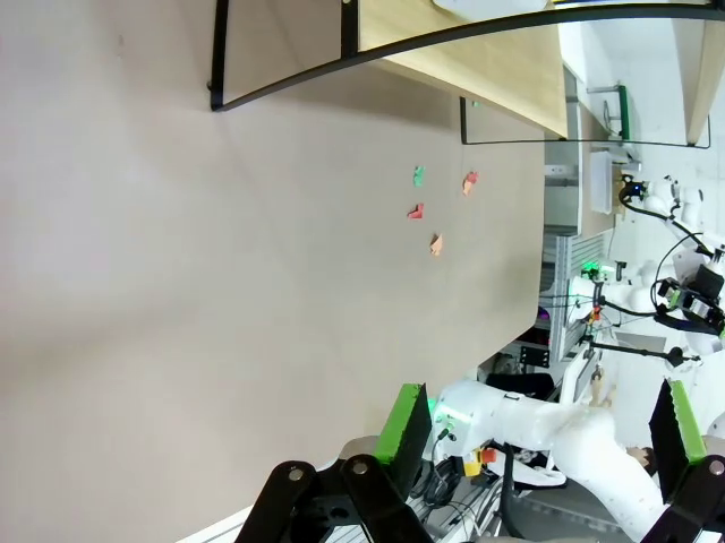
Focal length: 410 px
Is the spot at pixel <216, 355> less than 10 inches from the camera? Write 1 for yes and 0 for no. 0
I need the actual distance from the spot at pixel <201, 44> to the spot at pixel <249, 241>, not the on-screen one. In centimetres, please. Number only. 19
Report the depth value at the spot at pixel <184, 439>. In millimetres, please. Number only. 325
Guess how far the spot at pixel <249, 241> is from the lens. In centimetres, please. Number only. 38
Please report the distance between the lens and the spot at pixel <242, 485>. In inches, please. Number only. 16
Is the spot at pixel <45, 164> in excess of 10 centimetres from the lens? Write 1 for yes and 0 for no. 1
